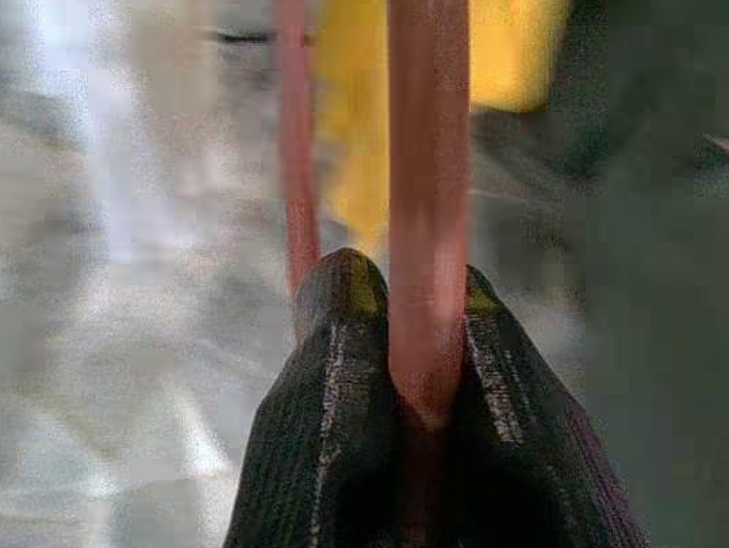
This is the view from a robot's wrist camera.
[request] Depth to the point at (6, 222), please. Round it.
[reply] 0.81 m
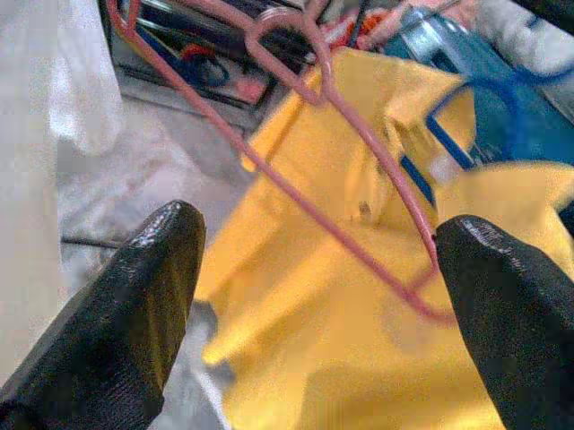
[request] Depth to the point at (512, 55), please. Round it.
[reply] 0.83 m
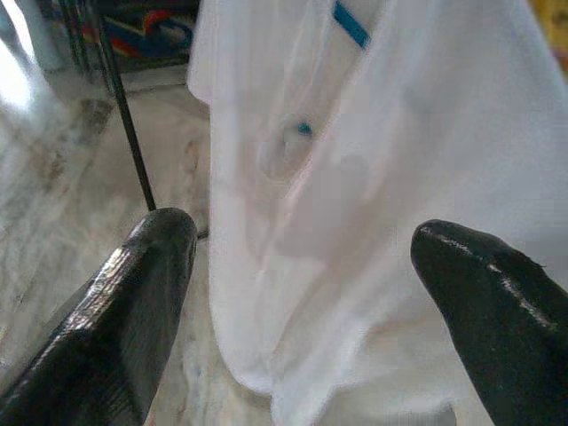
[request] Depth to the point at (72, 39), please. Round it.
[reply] 1.16 m
